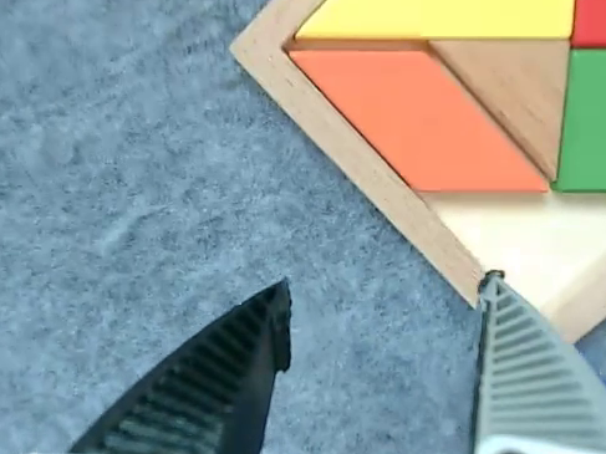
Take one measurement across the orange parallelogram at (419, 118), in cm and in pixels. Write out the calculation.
Physical size ≈ 2.7 cm
Endpoints: (381, 154), (459, 82)
Apparent size = √((459 - 381)² + (154 - 82)²) = 106 px
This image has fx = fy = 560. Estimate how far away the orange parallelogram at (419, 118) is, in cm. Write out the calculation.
Distance from the camera = focal length × physical size / apparent size = 560 × 2.7 / 106 = 14.3 cm
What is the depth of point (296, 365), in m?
0.168
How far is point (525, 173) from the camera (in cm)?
14.6
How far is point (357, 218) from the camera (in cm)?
16.0
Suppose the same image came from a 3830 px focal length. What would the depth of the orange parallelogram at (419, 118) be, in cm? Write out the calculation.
Distance from the camera = focal length × physical size / apparent size = 3830 × 2.7 / 106 = 97.6 cm
